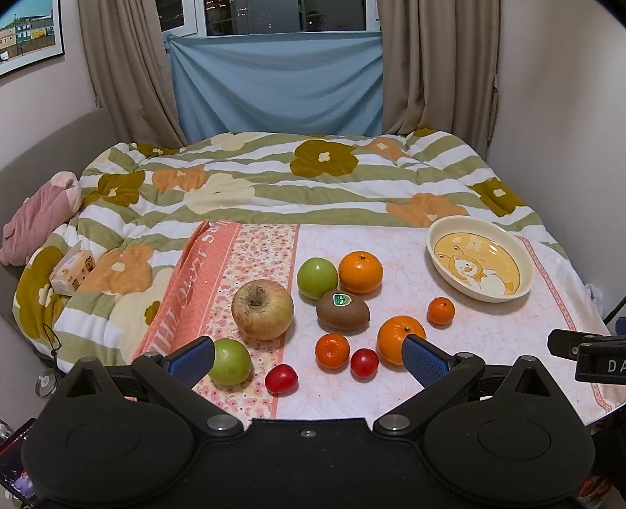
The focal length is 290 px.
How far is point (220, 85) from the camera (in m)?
1.303
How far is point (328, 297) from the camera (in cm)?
35.0
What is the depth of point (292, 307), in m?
0.333
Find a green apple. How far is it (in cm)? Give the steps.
Position in the image: (318, 278)
Endpoints: (299, 289), (333, 266)
Size in the image = sqrt((333 - 299)^2 + (289 - 266)^2) = 41 px
Real size: about 5.4 cm
Depth = focal length * real size / size in the image = 290 * 5.4 / 41 = 38.2 cm
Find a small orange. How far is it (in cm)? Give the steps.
Position in the image: (331, 347)
Endpoints: (332, 333), (332, 369)
Size in the image = 369 - 333 = 36 px
Real size: about 3.9 cm
Depth = focal length * real size / size in the image = 290 * 3.9 / 36 = 31.4 cm
